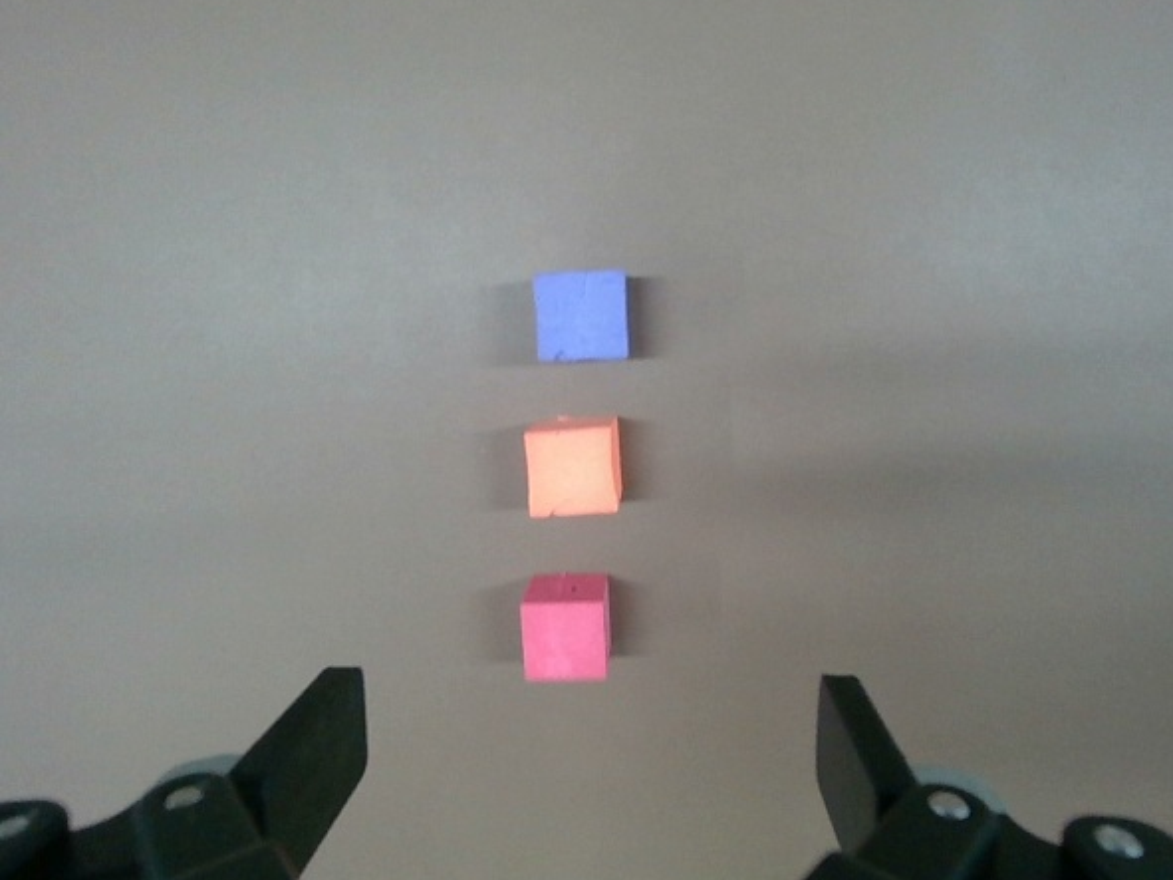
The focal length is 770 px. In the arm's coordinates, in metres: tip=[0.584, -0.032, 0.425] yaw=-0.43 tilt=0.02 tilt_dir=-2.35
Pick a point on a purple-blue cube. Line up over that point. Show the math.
Purple-blue cube: at (580, 318)
Spot straight below the gripper: (632, 450)
Error right in the picture ≈ -0.032 m
Error up in the picture ≈ 0.098 m
Picture right, in the arm's axes = (cos(yaw), sin(yaw)) = (cos(-0.43), sin(-0.43)) = (0.909, -0.417)
Picture up, in the arm's axes = (-sin(yaw), cos(yaw)) = (0.417, 0.909)
Move = error right × picture right + error up × picture up = -0.032 × (0.909, -0.417) + 0.098 × (0.417, 0.909) = (0.012, 0.102) m
Goal = tip + move = (0.584, -0.032) + (0.012, 0.102) = (0.596, 0.070) m
Distance to move = √(0.012² + 0.102²) = 0.103 m
Already lined up (within 0.02 m)? 0.103 ≥ 0.02, so no
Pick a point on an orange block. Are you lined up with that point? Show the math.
Orange block: at (572, 467)
Spot straight below the gripper: (632, 450)
Error right in the picture ≈ -0.040 m
Error up in the picture ≈ -0.003 m
Picture right, in the arm's axes = (cos(yaw), sin(yaw)) = (cos(-0.43), sin(-0.43)) = (0.909, -0.417)
Picture up, in the arm's axes = (-sin(yaw), cos(yaw)) = (0.417, 0.909)
Move = error right × picture right + error up × picture up = -0.040 × (0.909, -0.417) + (-0.003) × (0.417, 0.909) = (-0.038, 0.014) m
Goal = tip + move = (0.584, -0.032) + (-0.038, 0.014) = (0.546, -0.018) m
Distance to move = √((-0.038)² + 0.014²) = 0.040 m
Lined up (within 0.02 m)? 0.040 ≥ 0.02, so no
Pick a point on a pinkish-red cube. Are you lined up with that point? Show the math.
Pinkish-red cube: at (566, 628)
Spot straight below the gripper: (632, 450)
Error right in the picture ≈ -0.049 m
Error up in the picture ≈ -0.121 m
Picture right, in the arm's axes = (cos(yaw), sin(yaw)) = (cos(-0.43), sin(-0.43)) = (0.909, -0.417)
Picture up, in the arm's axes = (-sin(yaw), cos(yaw)) = (0.417, 0.909)
Move = error right × picture right + error up × picture up = -0.049 × (0.909, -0.417) + (-0.121) × (0.417, 0.909) = (-0.095, -0.090) m
Goal = tip + move = (0.584, -0.032) + (-0.095, -0.090) = (0.489, -0.122) m
Distance to move = √((-0.095)² + (-0.090)²) = 0.131 m
Lined up (within 0.02 m)? 0.131 ≥ 0.02, so no
